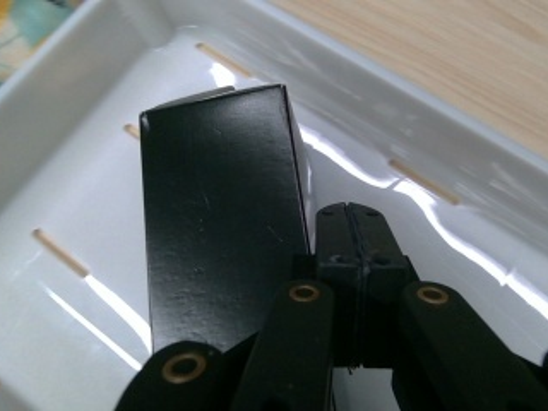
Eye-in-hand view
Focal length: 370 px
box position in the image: (221, 232)
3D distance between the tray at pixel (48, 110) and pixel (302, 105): 11.5 centimetres
